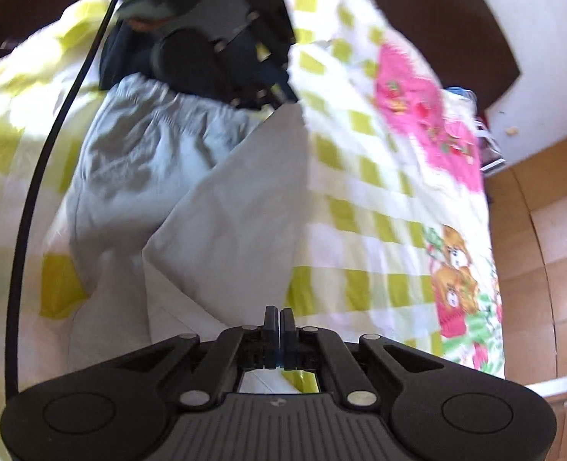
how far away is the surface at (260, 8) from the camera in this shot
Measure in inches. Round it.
Depth: 7 in.
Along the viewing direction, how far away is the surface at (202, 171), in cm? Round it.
The surface at (202, 171) sits about 28 cm away.
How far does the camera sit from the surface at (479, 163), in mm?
That's 1064 mm.
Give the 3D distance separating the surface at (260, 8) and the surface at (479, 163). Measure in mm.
I'd say 1282 mm.
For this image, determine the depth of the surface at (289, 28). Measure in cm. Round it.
Maybe 20 cm.
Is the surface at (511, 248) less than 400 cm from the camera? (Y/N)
Y
